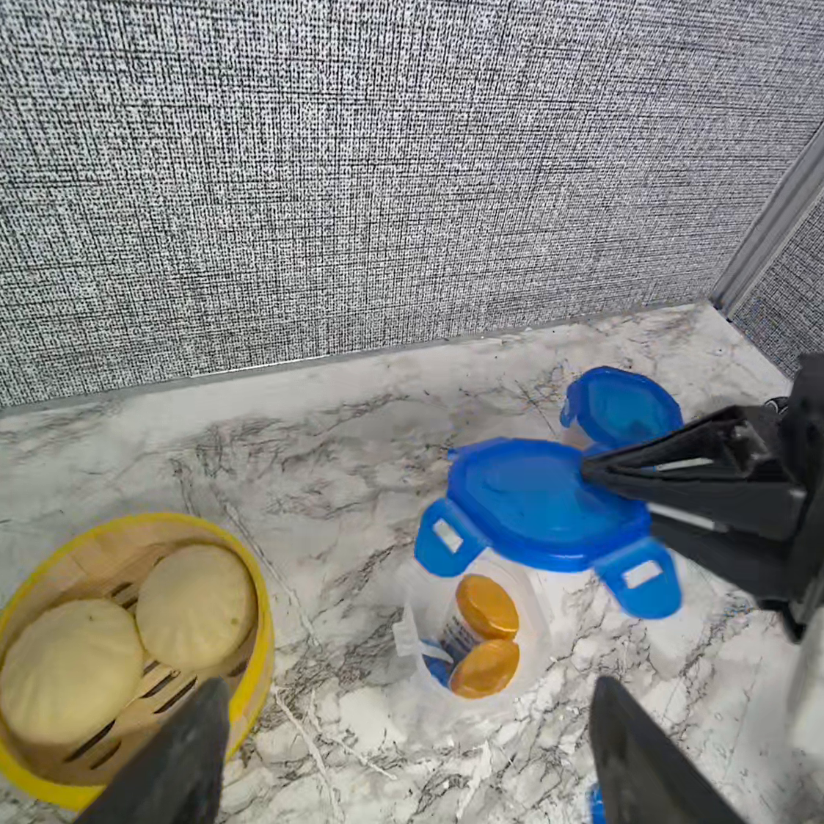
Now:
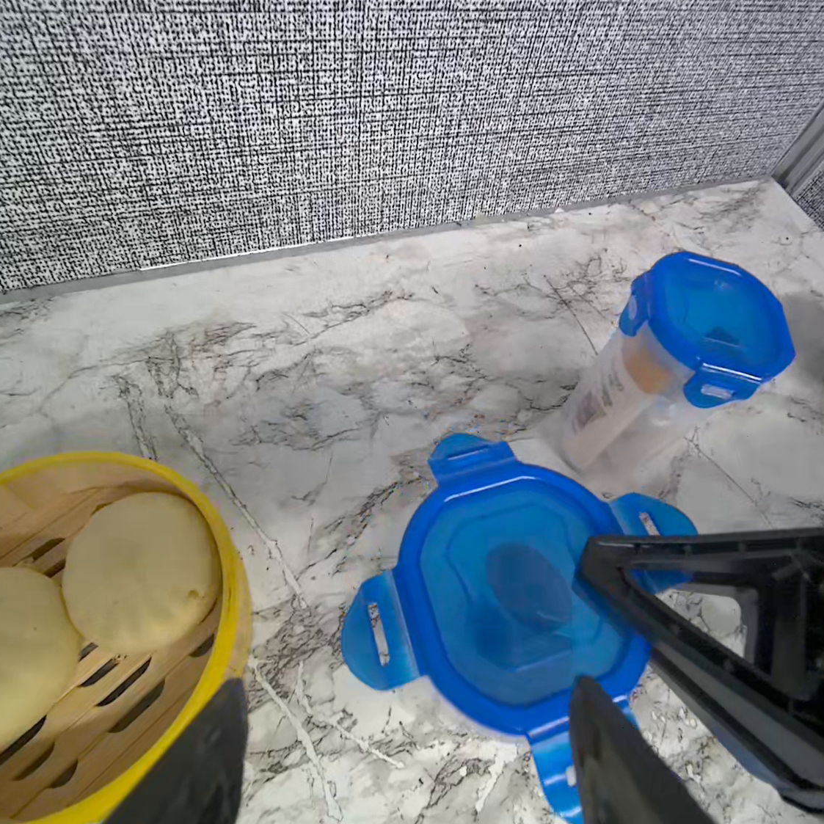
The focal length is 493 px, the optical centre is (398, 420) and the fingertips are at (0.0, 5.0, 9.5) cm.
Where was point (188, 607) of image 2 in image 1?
[230, 631]
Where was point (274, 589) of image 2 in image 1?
[293, 630]
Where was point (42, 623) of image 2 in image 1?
[122, 640]
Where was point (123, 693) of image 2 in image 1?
[173, 705]
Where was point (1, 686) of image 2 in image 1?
[89, 688]
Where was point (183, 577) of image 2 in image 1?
[228, 608]
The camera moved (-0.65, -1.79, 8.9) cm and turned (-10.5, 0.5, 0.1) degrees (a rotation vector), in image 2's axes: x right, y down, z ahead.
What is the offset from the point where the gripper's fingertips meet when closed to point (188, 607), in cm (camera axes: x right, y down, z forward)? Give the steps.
Same point in image 1: (230, 631)
Lens distortion: small
With the camera's turn undone = (230, 631) rotated by (10.5, -0.5, -0.1) degrees = (235, 532)
Disparity in y = 532 − 607 = -75 px
Pixels from centre = 532 − 420 = 112 px
Depth = (focal length × move down − pixels from centre × move ahead) ÷ disparity = (493 × (-1.79) − 112 × 8.9) ÷ (-75) = (-882.47 − 996.8) ÷ (-75) = -1879.27 ÷ (-75) = 25.1 cm
Right of the camera ≈ -10.8 cm
Down from the camera ≈ 8.9 cm
Offset = (right, down, depth) − fingertips = (-10.8, 8.9, 25.1) − (0.0, 5.0, 9.5) = (-10.8, 3.9, 15.6) cm
Between the fingers? no
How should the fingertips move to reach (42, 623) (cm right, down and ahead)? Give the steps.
Same point in image 1: (122, 640)
Lens distortion: small
With the camera's turn undone = (122, 640) rotated by (10.5, -0.5, -0.1) degrees = (134, 540)
Disparity in x = 134 − 42 = 92 px
Pixels from centre = 134 − 398 = -264 px
Depth = (focal length × move right − pixels from centre × move ahead) ÷ disparity = (493 × (-0.65) − (-264) × 8.9) ÷ 92 = (-320.45 − (-2349.6)) ÷ 92 = 2029.15 ÷ 92 = 22.1 cm
Right of the camera ≈ -16.0 cm
Down from the camera ≈ 8.5 cm
Offset = (right, down, depth) − fingertips = (-16.0, 8.5, 22.1) − (0.0, 5.0, 9.5) = (-16.0, 3.5, 12.6) cm
Between the fingers? no
